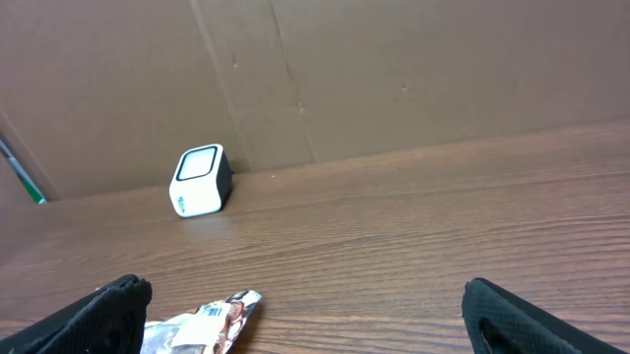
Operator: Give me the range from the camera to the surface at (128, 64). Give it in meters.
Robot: 0.651
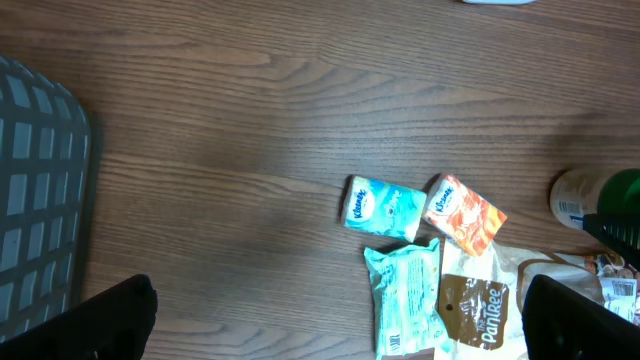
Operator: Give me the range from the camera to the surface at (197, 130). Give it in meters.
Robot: 0.330
